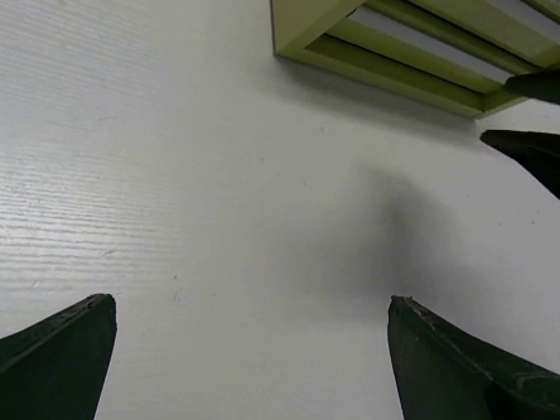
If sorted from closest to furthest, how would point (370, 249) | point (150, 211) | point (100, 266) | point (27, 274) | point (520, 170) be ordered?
point (27, 274), point (100, 266), point (150, 211), point (370, 249), point (520, 170)

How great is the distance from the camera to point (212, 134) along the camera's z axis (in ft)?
1.137

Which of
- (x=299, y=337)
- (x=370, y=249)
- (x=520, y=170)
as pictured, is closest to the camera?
(x=299, y=337)

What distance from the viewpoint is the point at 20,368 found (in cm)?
9.0

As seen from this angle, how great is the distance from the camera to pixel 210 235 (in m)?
0.327

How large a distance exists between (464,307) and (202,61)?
0.327 m

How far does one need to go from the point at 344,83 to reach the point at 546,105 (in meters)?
0.376

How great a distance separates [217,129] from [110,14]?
98 mm

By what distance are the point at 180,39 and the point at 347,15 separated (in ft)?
0.384

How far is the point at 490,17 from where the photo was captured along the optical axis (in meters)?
0.386

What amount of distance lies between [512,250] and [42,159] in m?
0.479

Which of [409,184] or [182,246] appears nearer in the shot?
[182,246]

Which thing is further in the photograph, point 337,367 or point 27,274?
point 337,367

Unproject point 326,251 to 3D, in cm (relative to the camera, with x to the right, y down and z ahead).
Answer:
(3.6, 3.3, 38.4)

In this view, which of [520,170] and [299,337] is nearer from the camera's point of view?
[299,337]

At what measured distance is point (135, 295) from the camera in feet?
0.944

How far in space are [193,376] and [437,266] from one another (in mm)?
263

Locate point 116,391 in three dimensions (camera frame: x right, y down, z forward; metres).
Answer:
(-0.092, 0.102, 0.268)

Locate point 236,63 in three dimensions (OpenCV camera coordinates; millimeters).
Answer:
(-32, -107, 373)

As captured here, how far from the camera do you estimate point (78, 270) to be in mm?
272

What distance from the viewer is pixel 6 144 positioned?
266 mm

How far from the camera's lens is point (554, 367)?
54.7 centimetres

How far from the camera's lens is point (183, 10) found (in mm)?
355
